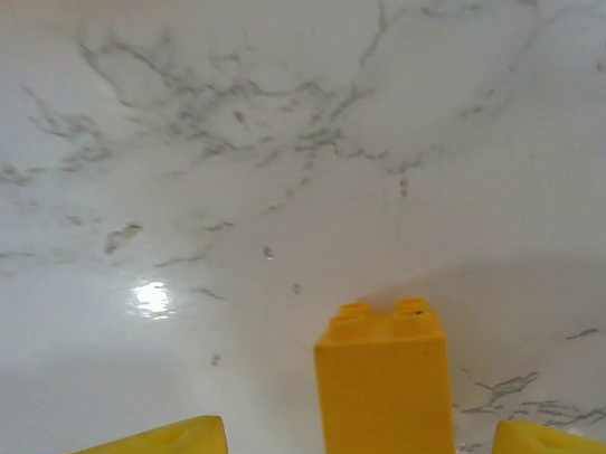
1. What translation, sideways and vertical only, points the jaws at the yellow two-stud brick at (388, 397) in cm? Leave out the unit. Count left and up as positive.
[-0.7, 0.2]
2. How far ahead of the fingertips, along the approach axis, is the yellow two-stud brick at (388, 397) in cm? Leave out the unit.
1.2
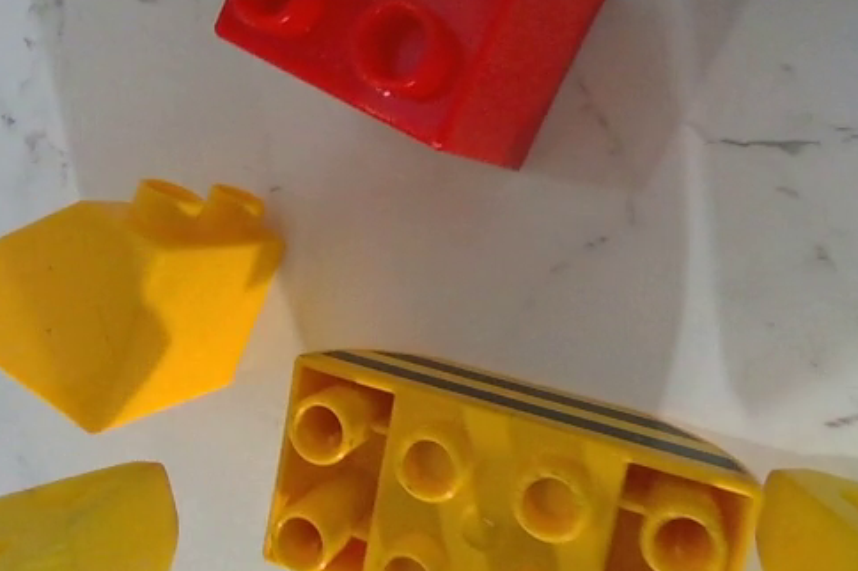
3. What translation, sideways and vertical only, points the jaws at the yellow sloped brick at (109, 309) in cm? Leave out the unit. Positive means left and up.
[4.8, 2.4]
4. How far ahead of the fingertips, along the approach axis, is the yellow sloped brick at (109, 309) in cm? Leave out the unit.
1.0
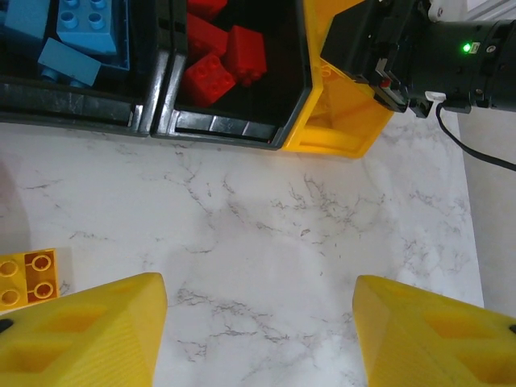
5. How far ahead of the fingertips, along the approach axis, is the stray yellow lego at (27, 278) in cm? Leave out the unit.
6.5
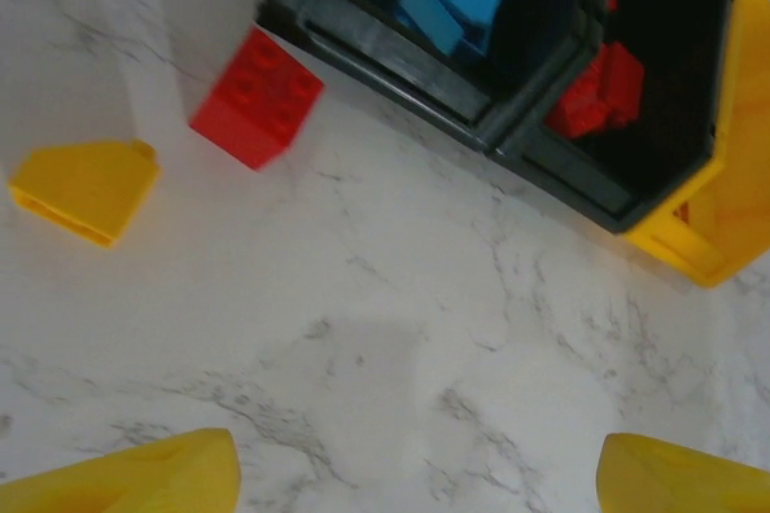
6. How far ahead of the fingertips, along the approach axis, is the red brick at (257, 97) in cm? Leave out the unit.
11.8
